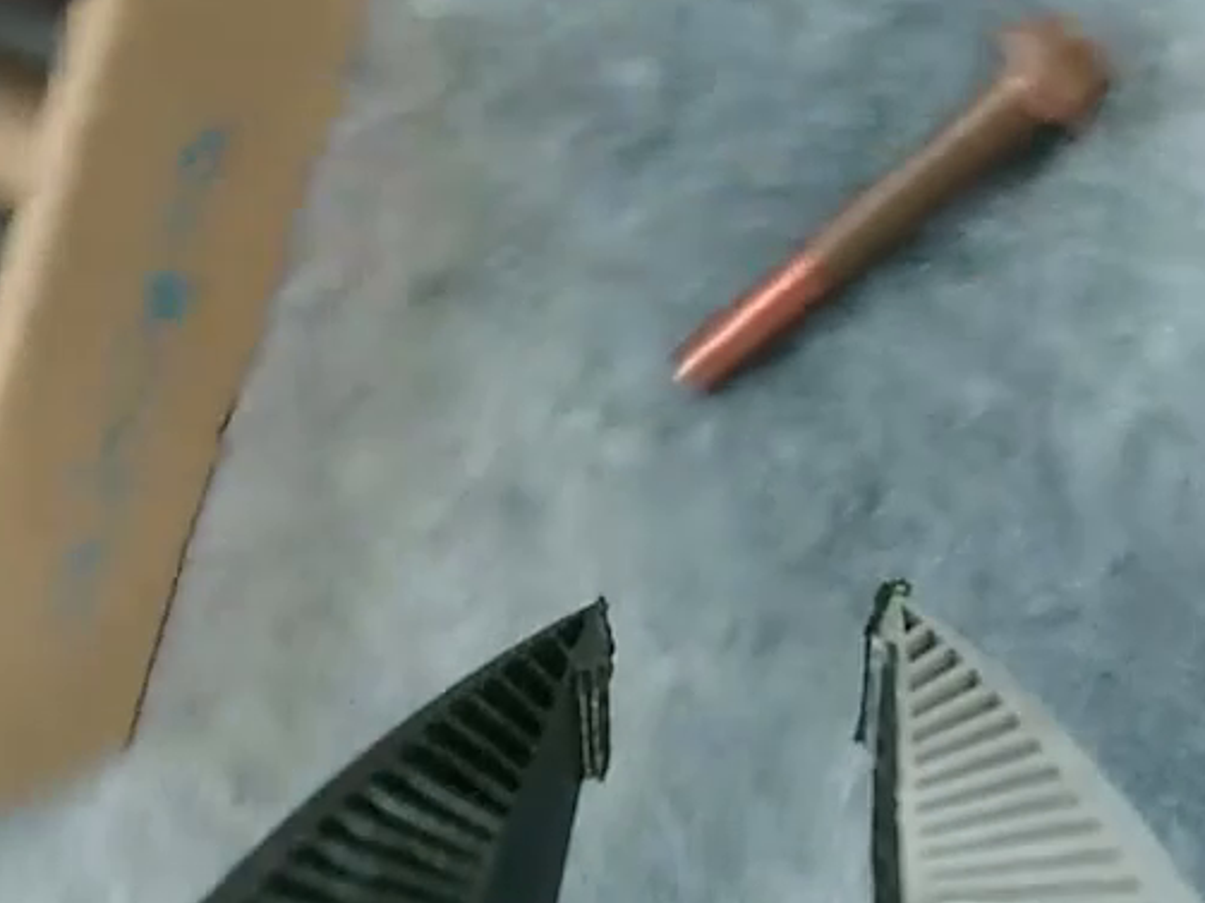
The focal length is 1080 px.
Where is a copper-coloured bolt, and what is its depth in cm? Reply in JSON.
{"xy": [892, 202], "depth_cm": 16.2}
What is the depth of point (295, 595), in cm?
20.2
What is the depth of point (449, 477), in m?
0.192
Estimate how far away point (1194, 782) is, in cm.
16.2
